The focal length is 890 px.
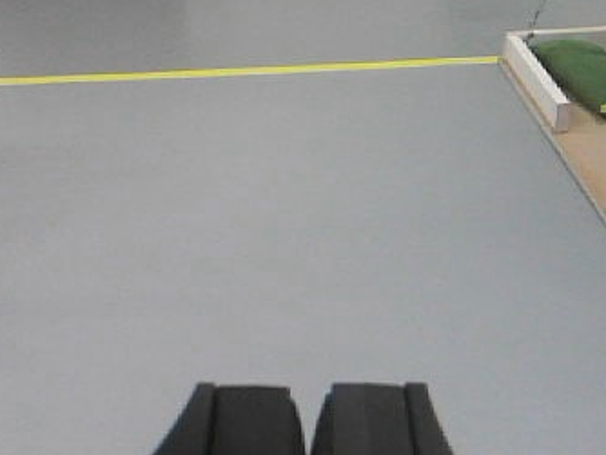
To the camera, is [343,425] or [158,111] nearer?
[343,425]

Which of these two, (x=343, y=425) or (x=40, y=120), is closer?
(x=343, y=425)

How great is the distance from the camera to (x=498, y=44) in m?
2.850

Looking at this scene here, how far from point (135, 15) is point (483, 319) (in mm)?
2109

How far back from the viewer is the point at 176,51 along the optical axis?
2.914 meters

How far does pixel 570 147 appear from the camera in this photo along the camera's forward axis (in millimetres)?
2168

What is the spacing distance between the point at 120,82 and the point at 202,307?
1220 mm

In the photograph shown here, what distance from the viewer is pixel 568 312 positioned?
1632mm

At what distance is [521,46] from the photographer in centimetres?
256.6

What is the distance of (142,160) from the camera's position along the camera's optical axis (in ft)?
7.351

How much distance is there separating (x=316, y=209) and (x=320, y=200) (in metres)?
0.047

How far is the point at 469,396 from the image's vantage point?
1.447 meters

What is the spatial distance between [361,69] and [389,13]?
0.556 metres

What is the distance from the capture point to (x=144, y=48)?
2.944 metres

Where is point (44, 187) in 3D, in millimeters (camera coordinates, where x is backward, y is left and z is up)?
(-2136, 615, 96)

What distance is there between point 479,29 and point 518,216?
123.2 centimetres

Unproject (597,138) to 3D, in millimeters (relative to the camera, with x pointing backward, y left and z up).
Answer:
(-2211, -730, 221)

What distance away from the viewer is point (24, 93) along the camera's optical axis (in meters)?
2.653

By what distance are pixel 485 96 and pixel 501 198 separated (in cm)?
57.1

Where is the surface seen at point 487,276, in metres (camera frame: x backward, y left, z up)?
(-1.742, -0.358, -0.095)

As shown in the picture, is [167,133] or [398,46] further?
[398,46]

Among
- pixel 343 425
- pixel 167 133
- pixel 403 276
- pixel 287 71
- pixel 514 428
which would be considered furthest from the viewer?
pixel 287 71

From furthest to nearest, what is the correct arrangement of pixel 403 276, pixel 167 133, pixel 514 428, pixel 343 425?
pixel 167 133 → pixel 403 276 → pixel 514 428 → pixel 343 425
